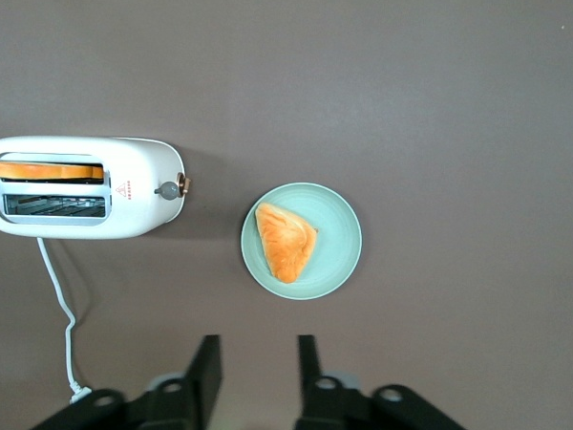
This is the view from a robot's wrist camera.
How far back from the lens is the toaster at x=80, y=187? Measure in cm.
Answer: 46.0 centimeters
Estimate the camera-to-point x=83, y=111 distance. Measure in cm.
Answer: 59.4 centimeters
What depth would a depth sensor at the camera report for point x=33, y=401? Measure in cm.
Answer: 67.4 centimeters
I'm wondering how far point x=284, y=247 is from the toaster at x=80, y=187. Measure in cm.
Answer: 29.7 centimeters
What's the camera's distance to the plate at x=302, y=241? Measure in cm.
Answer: 58.8 centimeters
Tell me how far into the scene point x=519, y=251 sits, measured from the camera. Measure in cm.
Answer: 63.6 centimeters
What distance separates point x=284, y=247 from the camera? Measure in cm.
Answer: 58.4 centimeters
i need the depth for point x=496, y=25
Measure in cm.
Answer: 57.9 centimeters
